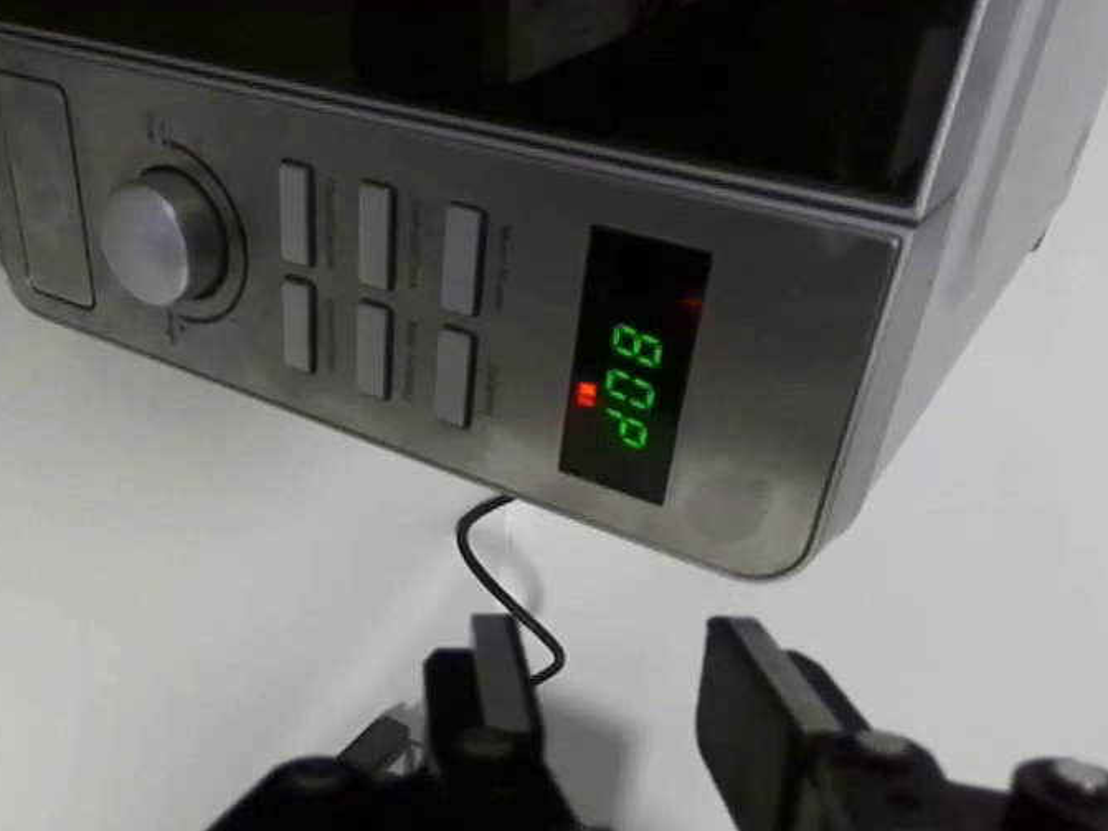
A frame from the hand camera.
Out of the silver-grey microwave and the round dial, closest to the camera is the silver-grey microwave.
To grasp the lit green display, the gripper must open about 23 millimetres.
